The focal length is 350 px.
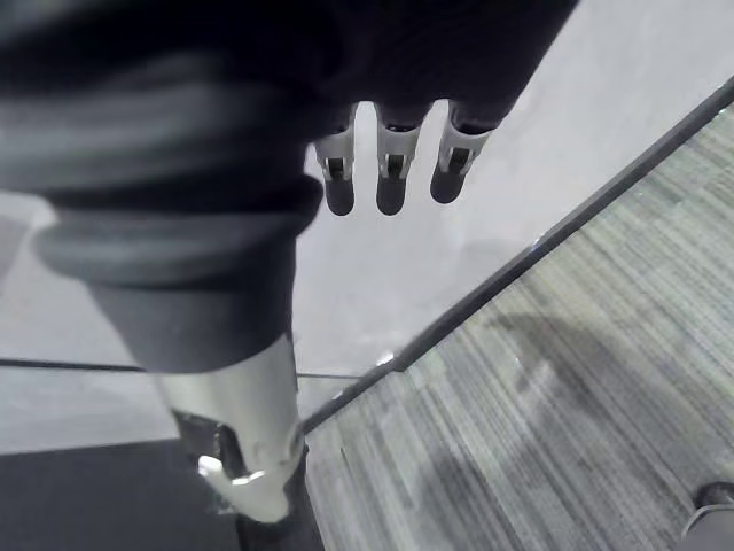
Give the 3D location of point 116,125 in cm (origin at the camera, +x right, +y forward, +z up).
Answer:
(-2.8, 4.1, 1.9)

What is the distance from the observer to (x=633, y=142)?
490 mm

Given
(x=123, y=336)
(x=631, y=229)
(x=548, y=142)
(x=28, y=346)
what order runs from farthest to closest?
1. (x=631, y=229)
2. (x=548, y=142)
3. (x=28, y=346)
4. (x=123, y=336)

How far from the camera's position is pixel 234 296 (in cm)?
6.2

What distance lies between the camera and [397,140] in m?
0.146

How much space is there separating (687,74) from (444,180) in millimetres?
516

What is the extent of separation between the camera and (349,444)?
2.628 ft

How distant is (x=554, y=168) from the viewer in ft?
1.488

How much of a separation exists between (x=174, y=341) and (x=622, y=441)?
63.7 cm

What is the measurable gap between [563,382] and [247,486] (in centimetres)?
60.4

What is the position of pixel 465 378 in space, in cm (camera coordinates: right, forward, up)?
(20.8, 66.8, -17.3)

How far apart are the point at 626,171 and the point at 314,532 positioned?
36.51 inches

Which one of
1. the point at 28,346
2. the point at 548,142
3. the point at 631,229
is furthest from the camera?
the point at 631,229

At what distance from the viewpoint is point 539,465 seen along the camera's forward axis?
1.825 feet

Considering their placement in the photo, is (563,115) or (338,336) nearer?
(563,115)

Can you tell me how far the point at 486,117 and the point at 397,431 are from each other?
2.361 ft

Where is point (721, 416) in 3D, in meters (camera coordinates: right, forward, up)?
(0.472, 0.439, -0.166)

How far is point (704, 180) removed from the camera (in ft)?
1.659

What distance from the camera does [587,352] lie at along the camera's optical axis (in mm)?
551

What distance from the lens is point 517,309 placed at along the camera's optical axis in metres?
0.638

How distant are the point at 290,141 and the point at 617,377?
2.088 feet

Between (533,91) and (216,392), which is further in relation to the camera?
(533,91)

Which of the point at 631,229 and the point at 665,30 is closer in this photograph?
the point at 665,30
